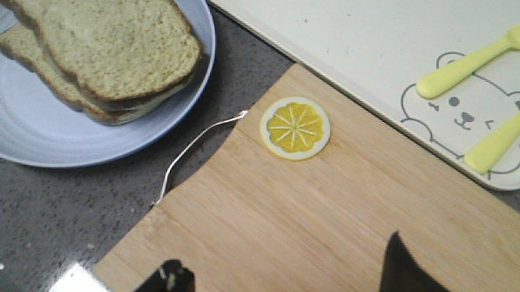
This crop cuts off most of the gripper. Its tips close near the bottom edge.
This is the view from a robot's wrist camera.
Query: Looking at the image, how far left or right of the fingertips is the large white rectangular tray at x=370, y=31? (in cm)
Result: right: 8.5 centimetres
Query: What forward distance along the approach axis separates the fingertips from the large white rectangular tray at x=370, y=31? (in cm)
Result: ~33.7 centimetres
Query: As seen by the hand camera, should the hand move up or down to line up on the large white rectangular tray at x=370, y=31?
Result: up
